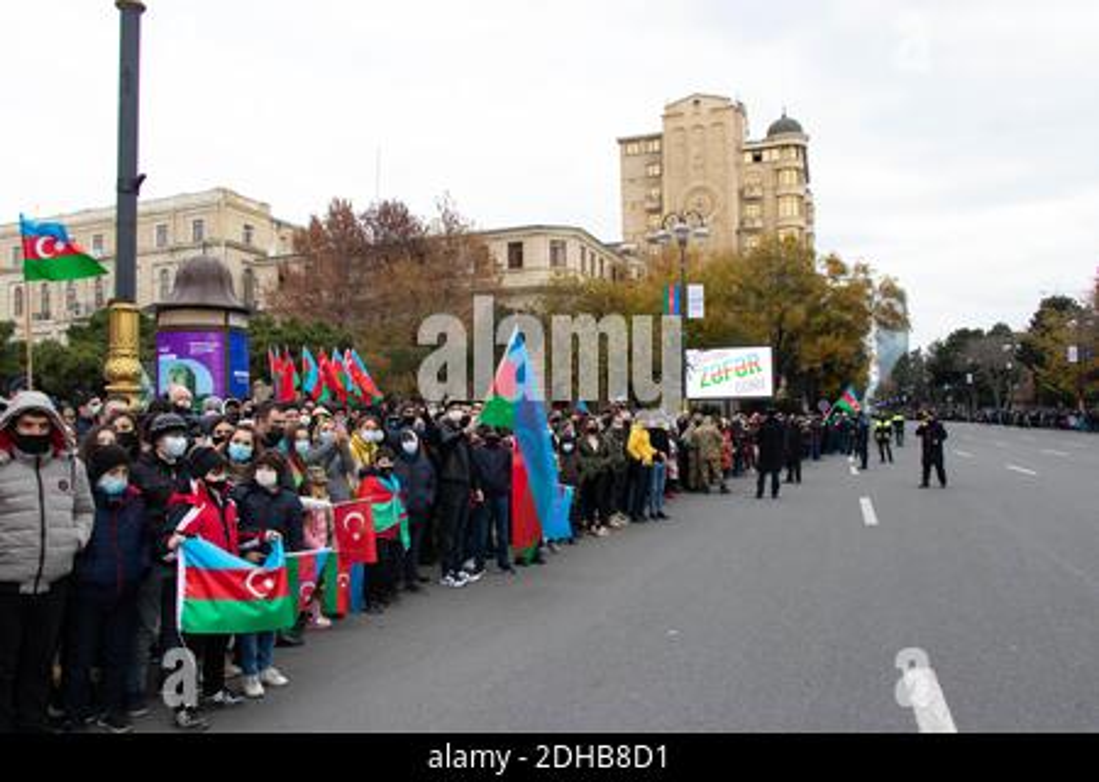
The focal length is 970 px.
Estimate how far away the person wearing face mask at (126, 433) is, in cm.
657.0
